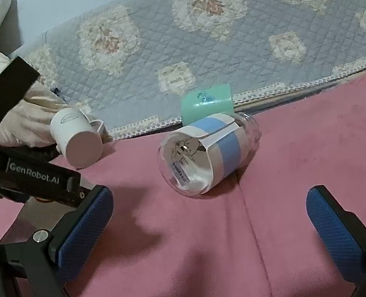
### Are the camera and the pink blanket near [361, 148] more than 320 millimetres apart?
No

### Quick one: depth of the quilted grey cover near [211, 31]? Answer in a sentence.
It's 515 millimetres away.

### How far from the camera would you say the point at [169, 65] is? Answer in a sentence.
The point at [169, 65] sits about 546 millimetres away.

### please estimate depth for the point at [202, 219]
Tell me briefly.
232 millimetres or so.

